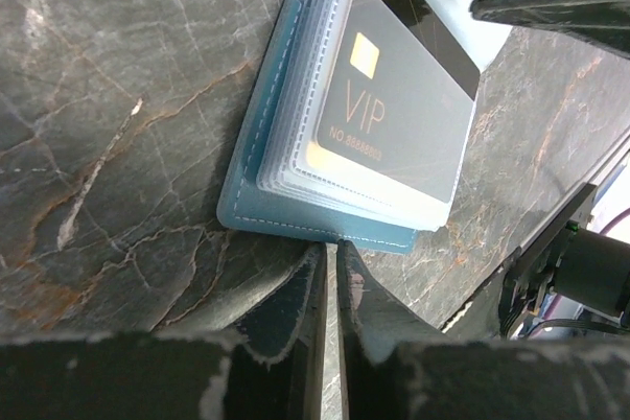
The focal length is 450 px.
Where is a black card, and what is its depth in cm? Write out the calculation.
Location: (397, 112)
Opposite edges: (381, 173), (428, 7)
Apparent size = √((428 - 381)² + (173 - 7)²) = 173 px
Real size ≈ 5.2 cm
Depth = focal length × real size / apparent size = 450 × 5.2 / 173 = 13.5 cm
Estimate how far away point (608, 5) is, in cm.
11.2
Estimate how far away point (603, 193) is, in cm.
53.3
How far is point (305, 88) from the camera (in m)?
0.107
